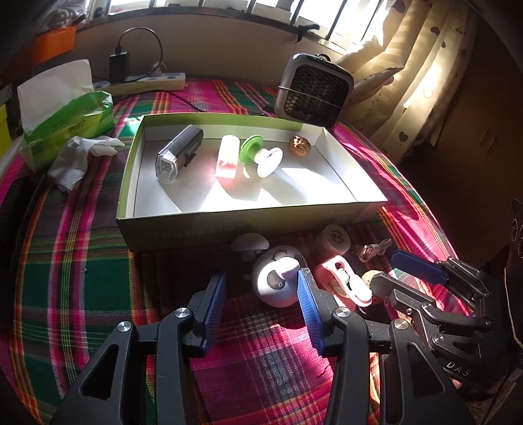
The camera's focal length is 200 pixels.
camera proximity the grey bike light vs the white round gadget:
the white round gadget
camera-to-small grey fan distance:
266 millimetres
width across the pale tube:
19 millimetres
viewer distance to the green-and-white spool:
181 millimetres
distant one of the power strip, the shallow green box:
the power strip
direct distance the cream round cap at (333, 242)–the pale tube at (227, 157):
117 millimetres
